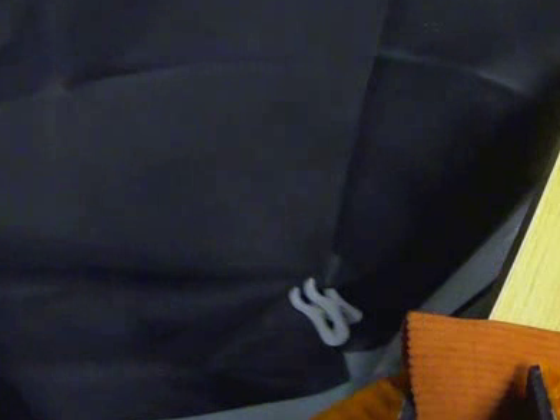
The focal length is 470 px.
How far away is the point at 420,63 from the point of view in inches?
17.39

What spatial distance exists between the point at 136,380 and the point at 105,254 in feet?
0.713

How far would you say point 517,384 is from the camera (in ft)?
0.385

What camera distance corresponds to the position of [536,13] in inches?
13.69

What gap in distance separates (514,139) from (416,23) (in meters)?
0.214

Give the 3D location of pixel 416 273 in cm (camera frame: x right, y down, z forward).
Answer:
(20.3, 11.0, 67.0)

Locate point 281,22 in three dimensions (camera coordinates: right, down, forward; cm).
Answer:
(-1.1, -17.1, 35.4)

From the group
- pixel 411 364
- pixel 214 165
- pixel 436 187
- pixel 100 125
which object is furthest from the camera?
pixel 436 187

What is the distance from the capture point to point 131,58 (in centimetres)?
36.3

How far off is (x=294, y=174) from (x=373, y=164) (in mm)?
99

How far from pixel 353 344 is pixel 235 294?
0.228 meters

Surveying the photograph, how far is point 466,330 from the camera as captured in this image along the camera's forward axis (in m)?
0.126

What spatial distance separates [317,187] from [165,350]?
0.338 m

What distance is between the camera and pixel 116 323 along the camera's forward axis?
574mm

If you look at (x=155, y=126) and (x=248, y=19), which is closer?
(x=248, y=19)

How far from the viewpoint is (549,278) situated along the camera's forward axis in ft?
0.477

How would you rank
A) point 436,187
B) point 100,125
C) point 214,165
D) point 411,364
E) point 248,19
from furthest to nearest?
point 436,187, point 214,165, point 100,125, point 248,19, point 411,364

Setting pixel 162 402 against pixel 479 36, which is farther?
pixel 162 402

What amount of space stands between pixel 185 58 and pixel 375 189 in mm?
308

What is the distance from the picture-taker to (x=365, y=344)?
0.724 metres

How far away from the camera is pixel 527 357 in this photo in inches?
4.82

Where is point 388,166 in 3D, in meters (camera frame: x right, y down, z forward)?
(0.130, -0.059, 0.538)

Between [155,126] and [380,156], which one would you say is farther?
[380,156]
